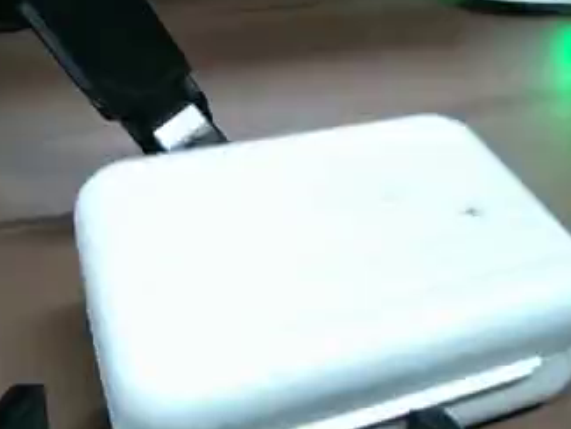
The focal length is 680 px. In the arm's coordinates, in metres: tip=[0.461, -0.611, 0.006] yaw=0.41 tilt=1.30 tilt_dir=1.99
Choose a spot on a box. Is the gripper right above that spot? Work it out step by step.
Box: pixel (331, 283)
Going straight down, the gripper lands at: (235, 399)
Gap right in the picture ≈ 0.022 m
Gap up in the picture ≈ -0.005 m (measured parallel to the ground, though from here the point appears above the landing spot)
Picture right, in the arm's axes = (cos(yaw), sin(yaw)) = (cos(0.41), sin(0.41)) = (0.917, 0.399)
Picture up, in the arm's axes = (-sin(yaw), cos(yaw)) = (-0.399, 0.917)
Move = gap right × picture right + gap up × picture up = 0.022 × (0.917, 0.399) + (-0.005) × (-0.399, 0.917) = (0.022, 0.004) m
New position = tip + move = (0.461, -0.611) + (0.022, 0.004) = (0.483, -0.607) m
Distance to move = √(0.022² + 0.004²) = 0.022 m
Lined up (within 0.02 m)? 0.022 ≥ 0.02, so no
